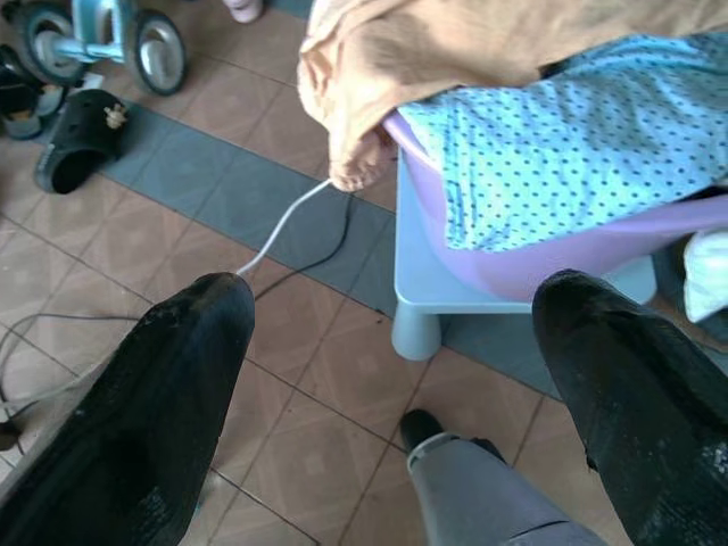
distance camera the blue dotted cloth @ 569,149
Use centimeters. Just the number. 22.0
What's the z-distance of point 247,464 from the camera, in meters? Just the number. 0.785
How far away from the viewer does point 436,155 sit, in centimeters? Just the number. 24.1
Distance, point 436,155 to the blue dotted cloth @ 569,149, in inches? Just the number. 2.6
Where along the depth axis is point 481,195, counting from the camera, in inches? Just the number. 9.2
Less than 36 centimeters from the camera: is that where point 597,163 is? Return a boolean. True
